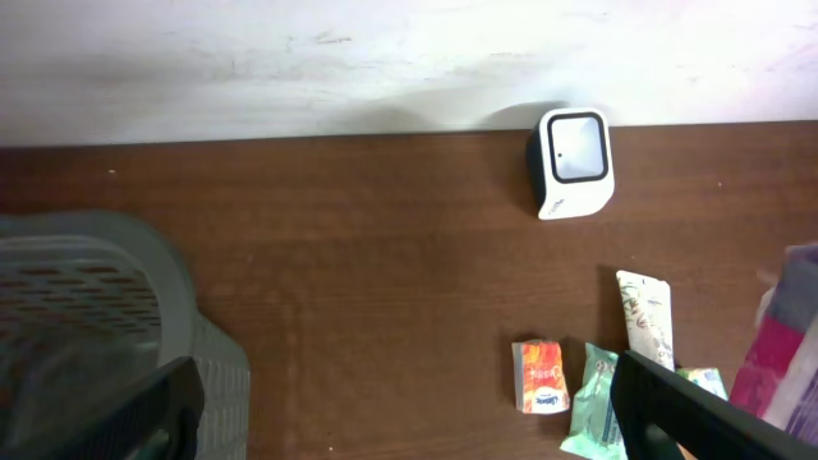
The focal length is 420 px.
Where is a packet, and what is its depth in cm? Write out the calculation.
Location: (541, 390)
Edge pixels: (538, 340), (543, 412)
Size in pixels = √((543 − 538)² + (412 − 340)²) = 72 px
True size ≈ 7.8 cm
Depth = focal length × true size ÷ size in pixels = 420 × 7.8 ÷ 72 = 45.5 cm
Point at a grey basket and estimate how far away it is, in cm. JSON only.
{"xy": [95, 280], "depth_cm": 28.2}
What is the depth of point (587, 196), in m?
0.516
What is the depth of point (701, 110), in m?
0.604
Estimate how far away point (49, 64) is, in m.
0.428
